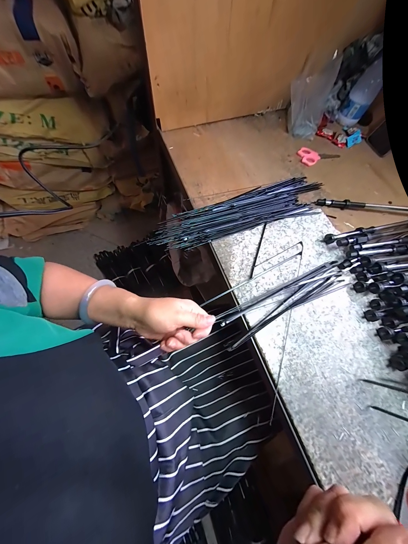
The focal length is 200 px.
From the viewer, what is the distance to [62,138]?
85.5 centimetres

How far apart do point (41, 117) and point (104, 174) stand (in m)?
0.325

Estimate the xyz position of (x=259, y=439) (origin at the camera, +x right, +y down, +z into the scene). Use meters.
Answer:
(0.108, 0.325, 0.395)

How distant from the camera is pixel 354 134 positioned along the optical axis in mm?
549

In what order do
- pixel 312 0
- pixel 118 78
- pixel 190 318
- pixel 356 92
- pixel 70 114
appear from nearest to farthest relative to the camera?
pixel 190 318 < pixel 312 0 < pixel 356 92 < pixel 118 78 < pixel 70 114

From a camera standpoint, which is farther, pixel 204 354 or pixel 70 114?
pixel 70 114

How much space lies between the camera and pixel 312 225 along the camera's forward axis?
0.420 m

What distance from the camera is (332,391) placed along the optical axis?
0.304m

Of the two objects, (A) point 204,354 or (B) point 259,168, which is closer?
(A) point 204,354

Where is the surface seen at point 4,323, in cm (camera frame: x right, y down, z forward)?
(-18.3, 4.7, 18.7)

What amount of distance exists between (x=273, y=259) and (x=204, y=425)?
0.338 metres

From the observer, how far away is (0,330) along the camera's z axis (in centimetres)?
18.0

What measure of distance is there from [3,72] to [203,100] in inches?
26.45

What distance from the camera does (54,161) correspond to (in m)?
0.942

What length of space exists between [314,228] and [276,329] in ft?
0.751

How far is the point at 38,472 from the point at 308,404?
12.32 inches

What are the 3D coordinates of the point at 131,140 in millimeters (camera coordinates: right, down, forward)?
(-320, -578, 899)

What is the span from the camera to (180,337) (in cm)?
27.1

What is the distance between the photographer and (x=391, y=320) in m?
0.337

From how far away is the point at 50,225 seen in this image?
1262mm

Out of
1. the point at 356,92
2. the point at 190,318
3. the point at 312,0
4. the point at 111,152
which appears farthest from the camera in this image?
the point at 111,152

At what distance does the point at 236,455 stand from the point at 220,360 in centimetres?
16.7

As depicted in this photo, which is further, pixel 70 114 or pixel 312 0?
pixel 70 114
